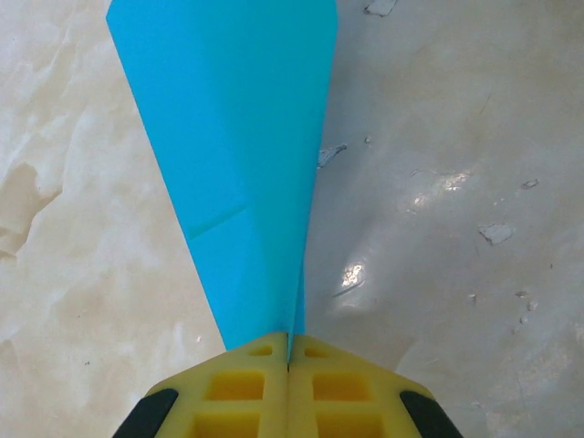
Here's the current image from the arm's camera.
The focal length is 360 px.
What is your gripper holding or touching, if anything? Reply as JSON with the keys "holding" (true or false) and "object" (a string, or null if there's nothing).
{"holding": true, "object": "folded blue paper"}

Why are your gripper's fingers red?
They aren't red; they're yellow.

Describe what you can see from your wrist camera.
My yellow gripper fingers are closed on the narrow end of a folded, bright blue piece of paper. Below it is a pale surface, creamy and marbled on the left and greyer and shiny on the right. A few small light-coloured flakes or chips are scattered on the right side.

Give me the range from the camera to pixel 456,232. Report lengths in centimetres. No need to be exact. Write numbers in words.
ten centimetres

